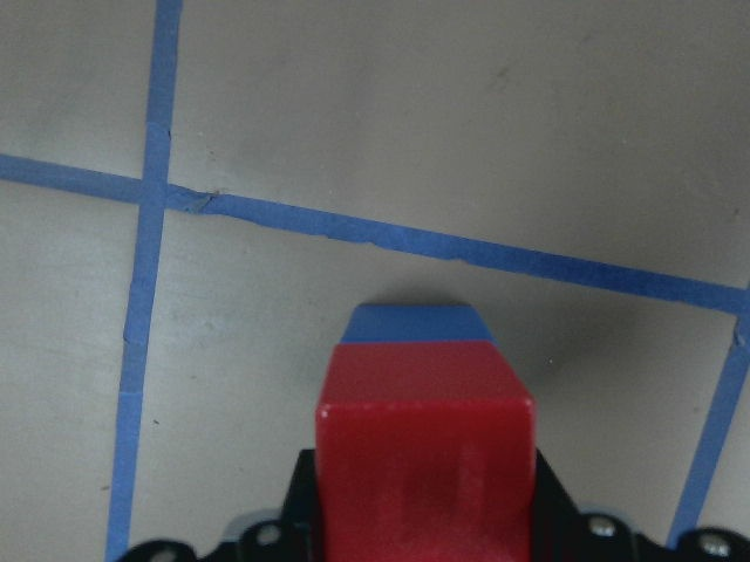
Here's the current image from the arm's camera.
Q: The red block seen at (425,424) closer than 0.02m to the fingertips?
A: No.
